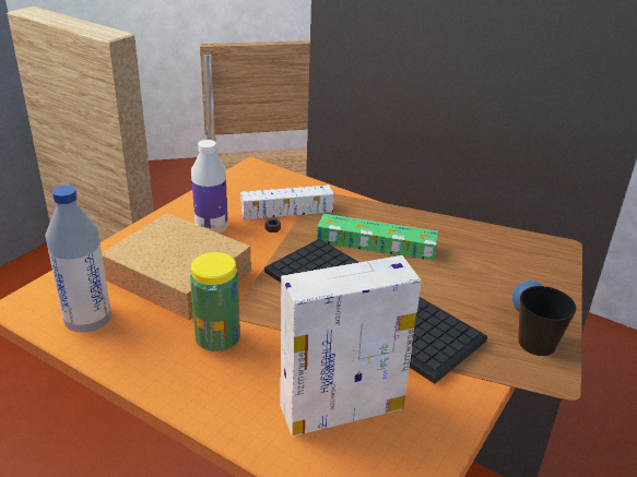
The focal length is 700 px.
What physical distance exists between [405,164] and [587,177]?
410 millimetres

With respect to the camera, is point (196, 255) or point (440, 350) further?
point (196, 255)

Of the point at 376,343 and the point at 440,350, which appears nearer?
the point at 376,343

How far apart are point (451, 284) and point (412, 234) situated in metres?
0.12

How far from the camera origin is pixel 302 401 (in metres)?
0.86

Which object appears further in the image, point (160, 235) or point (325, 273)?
point (160, 235)

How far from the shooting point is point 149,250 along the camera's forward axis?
113.3cm

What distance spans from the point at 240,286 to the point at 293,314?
0.38 metres

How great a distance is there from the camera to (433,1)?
139.9cm

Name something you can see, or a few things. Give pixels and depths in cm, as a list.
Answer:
- box [286, 202]: 131.4 cm
- bottle [78, 264]: 97.6 cm

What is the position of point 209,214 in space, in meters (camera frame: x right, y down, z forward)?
(-0.195, -0.043, 1.248)

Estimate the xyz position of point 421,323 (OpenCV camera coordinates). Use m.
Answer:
(0.156, 0.130, 1.058)

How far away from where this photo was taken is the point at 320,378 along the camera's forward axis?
84.7 centimetres

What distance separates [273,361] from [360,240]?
32.2 cm

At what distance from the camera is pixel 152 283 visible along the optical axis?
1.08 metres

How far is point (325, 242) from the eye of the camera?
1.23m

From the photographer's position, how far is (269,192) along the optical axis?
4.337 feet

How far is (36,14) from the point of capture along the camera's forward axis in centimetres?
193.8
